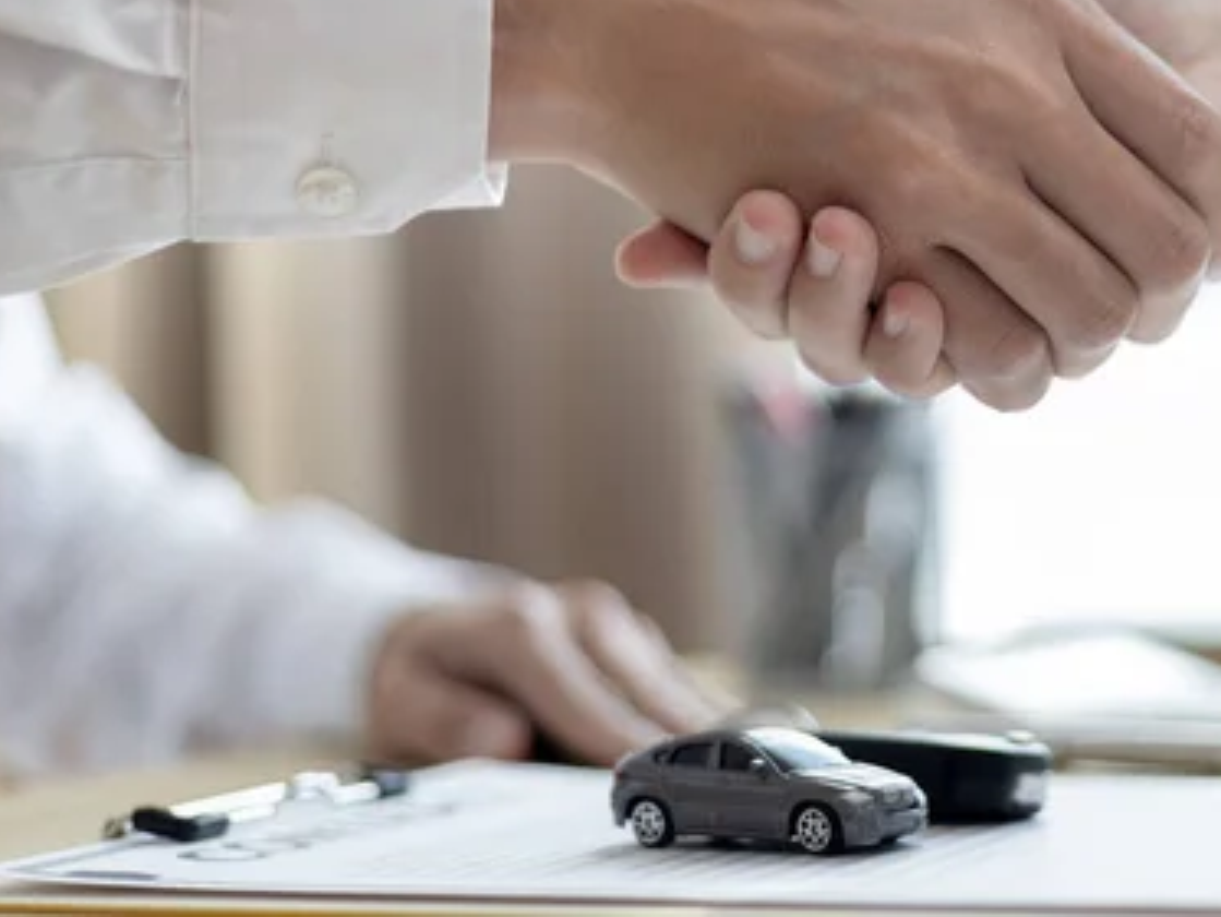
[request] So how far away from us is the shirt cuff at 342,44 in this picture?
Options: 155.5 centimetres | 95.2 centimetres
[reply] 95.2 centimetres
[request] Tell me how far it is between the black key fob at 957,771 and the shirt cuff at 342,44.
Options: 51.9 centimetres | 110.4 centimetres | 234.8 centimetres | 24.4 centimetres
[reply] 24.4 centimetres
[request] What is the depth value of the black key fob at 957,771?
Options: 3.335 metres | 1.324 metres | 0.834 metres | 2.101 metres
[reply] 0.834 metres
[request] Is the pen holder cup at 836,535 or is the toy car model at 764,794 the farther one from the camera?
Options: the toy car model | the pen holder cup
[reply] the pen holder cup
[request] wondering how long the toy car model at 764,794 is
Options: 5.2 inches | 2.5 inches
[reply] 2.5 inches
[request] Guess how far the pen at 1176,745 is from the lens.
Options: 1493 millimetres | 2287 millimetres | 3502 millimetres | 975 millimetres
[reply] 975 millimetres
